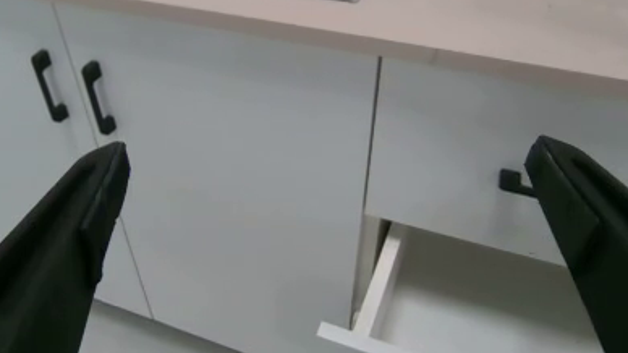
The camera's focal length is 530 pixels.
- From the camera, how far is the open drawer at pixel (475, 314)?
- approx. 712 mm
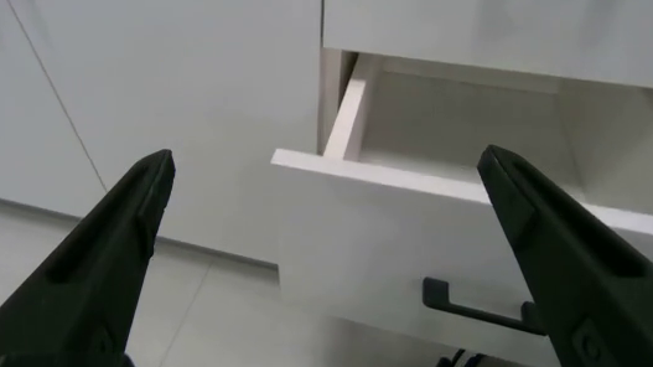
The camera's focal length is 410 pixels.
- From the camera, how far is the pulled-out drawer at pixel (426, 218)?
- approx. 288 mm
